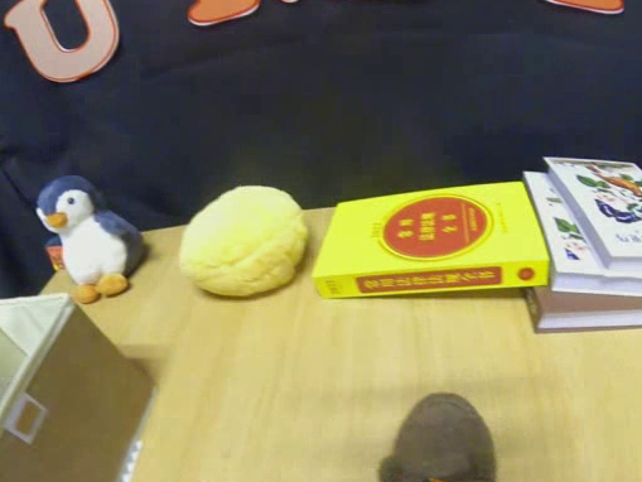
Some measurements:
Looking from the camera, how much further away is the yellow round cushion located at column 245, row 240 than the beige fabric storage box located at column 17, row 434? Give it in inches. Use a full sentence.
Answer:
The range offset of the yellow round cushion located at column 245, row 240 beyond the beige fabric storage box located at column 17, row 434 is 9.7 inches.
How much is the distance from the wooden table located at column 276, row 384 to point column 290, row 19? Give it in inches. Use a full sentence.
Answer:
Measured in 3D, the distance from the wooden table located at column 276, row 384 to point column 290, row 19 is 22.5 inches.
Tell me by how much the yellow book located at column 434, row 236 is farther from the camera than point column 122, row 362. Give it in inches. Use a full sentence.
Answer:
The range offset of the yellow book located at column 434, row 236 beyond point column 122, row 362 is 3.0 inches.
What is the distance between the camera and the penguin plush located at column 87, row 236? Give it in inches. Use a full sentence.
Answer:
The distance between the lens and the penguin plush located at column 87, row 236 is 22.6 inches.
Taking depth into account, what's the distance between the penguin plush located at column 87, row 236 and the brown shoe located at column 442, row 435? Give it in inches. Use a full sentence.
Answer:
As the crow flies, the penguin plush located at column 87, row 236 to the brown shoe located at column 442, row 435 is 22.8 inches.
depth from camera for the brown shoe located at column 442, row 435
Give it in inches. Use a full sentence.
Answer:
The estimated depth of the brown shoe located at column 442, row 435 from the camera is 9.1 inches.
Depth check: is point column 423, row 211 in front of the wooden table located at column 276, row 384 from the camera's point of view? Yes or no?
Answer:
no
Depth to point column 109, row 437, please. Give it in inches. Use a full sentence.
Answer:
From the viewpoint of this photo, point column 109, row 437 is 12.7 inches away.
